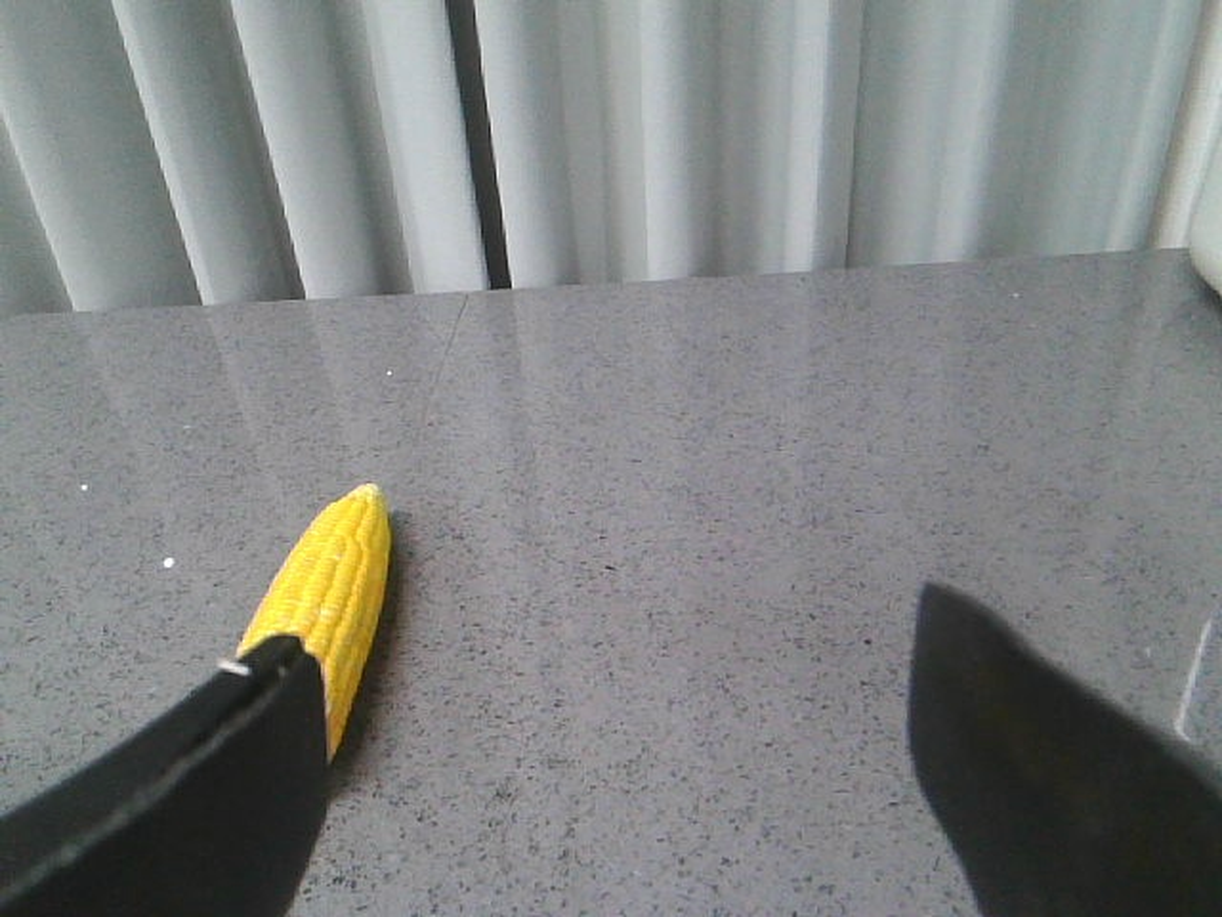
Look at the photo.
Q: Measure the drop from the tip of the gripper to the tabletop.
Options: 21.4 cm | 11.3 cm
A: 21.4 cm
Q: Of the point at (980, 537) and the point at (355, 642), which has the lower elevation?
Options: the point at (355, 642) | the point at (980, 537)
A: the point at (980, 537)
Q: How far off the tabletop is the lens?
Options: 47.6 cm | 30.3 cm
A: 30.3 cm
